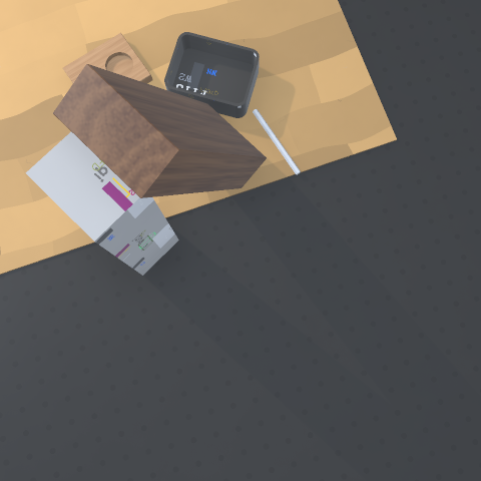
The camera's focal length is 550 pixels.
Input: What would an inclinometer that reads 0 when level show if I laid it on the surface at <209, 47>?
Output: ~89 degrees
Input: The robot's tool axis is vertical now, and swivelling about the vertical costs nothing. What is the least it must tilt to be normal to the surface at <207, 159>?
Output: ~90 degrees
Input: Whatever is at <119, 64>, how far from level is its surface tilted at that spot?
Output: ~0 degrees
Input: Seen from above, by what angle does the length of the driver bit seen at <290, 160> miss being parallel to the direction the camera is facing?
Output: ~30 degrees
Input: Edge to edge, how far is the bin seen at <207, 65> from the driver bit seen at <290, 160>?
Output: ~5 mm
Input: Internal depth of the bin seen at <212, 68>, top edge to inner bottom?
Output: ~23 mm
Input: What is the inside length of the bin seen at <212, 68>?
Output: ~71 mm
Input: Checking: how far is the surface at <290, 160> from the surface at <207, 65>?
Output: ~123 mm
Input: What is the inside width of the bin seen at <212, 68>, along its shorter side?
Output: ~53 mm
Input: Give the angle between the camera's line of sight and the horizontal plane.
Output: ~79 degrees
